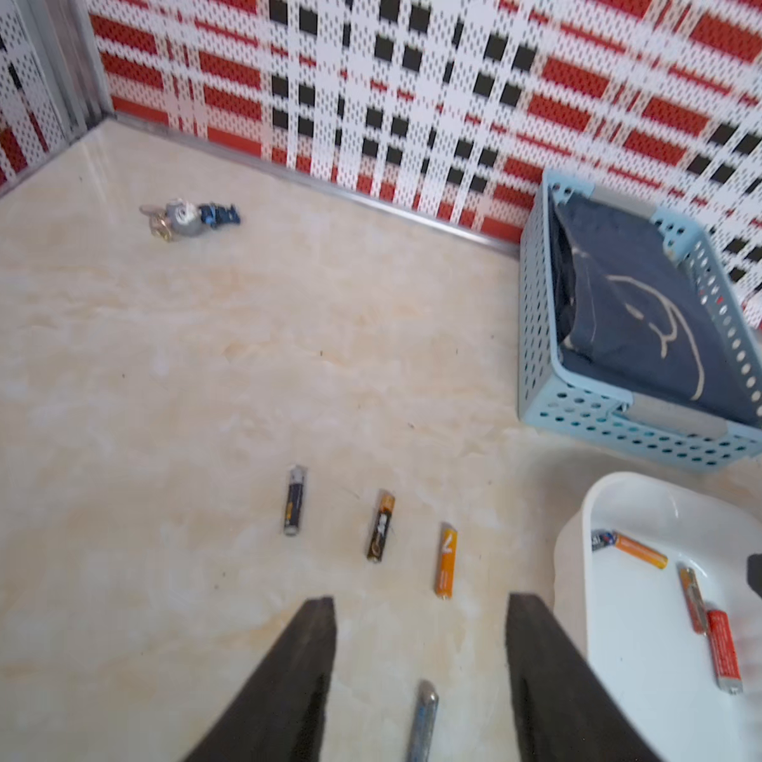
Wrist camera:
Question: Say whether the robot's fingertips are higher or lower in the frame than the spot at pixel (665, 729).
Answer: The robot's fingertips are higher in the frame.

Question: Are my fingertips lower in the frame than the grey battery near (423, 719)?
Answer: No.

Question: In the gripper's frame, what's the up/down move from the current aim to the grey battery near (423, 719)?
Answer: Nudge it 7.4 inches down.

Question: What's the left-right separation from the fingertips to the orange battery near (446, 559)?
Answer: Best guess: 0.8 inches right.

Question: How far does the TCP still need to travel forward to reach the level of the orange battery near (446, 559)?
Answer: 5.9 inches.

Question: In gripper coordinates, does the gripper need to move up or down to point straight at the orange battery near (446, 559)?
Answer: The gripper should go down.

